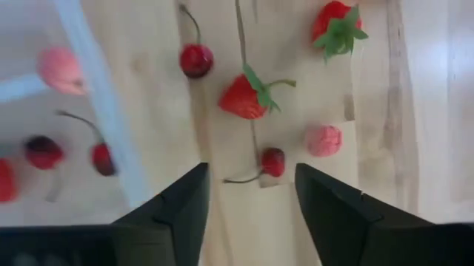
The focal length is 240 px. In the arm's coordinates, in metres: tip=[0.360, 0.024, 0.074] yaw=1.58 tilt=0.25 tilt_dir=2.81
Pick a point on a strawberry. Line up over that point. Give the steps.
Strawberry: pixel (248, 100)
Going straight down, the gripper lands at: (241, 144)
Offset right in the picture ≈ 0.001 m
Offset up in the picture ≈ 0.034 m
Picture right, in the arm's axes = (cos(yaw), sin(yaw)) = (cos(1.58), sin(1.58)) = (-0.009, 1.000)
Picture up, in the arm's axes = (-sin(yaw), cos(yaw)) = (-1.000, -0.009)
Move = offset right × picture right + offset up × picture up = 0.001 × (-0.009, 1.000) + 0.034 × (-1.000, -0.009) = (-0.034, 0.001) m
Target = tip + move = (0.360, 0.024) + (-0.034, 0.001) = (0.326, 0.025) m
Length of the move = √((-0.034)² + 0.001²) = 0.034 m
Lined up before the move (within 0.02 m)? 0.034 ≥ 0.02, so no
